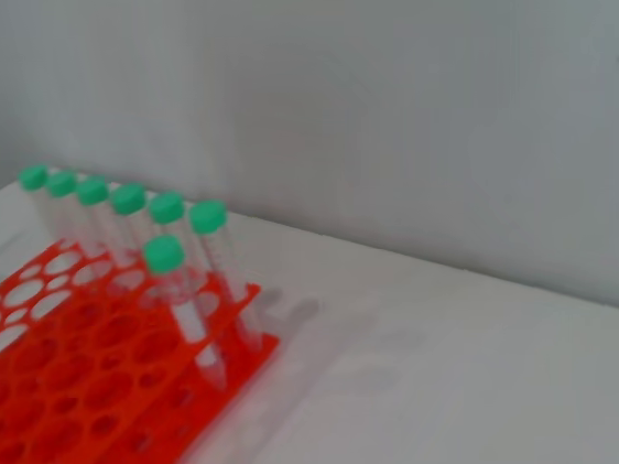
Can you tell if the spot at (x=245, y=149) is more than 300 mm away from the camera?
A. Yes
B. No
A. Yes
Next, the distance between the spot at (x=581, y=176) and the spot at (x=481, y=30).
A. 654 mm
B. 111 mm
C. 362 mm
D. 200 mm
B. 111 mm
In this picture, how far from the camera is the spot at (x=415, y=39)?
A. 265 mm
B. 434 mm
B. 434 mm
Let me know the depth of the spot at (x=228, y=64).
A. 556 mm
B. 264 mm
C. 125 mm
A. 556 mm
